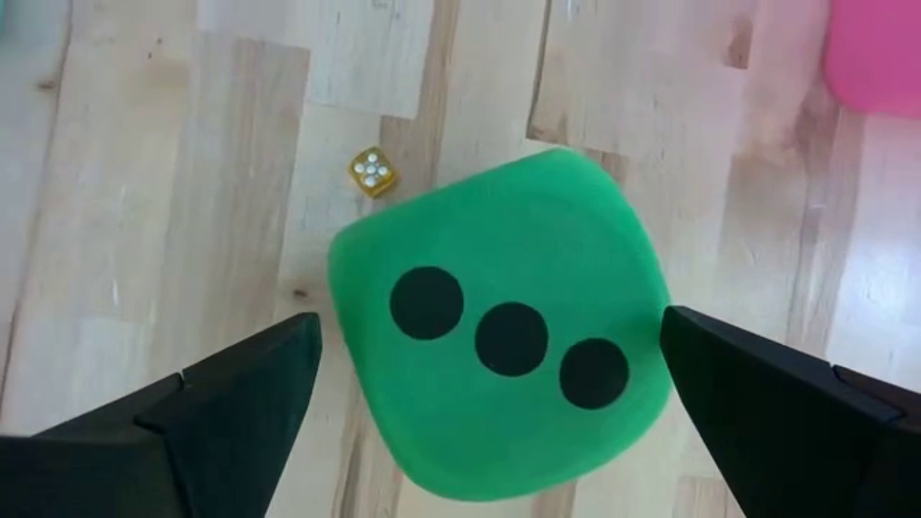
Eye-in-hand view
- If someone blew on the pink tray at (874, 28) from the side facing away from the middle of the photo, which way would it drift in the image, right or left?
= left
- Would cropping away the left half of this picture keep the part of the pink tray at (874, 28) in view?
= yes
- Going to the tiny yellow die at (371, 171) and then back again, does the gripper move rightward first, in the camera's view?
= no
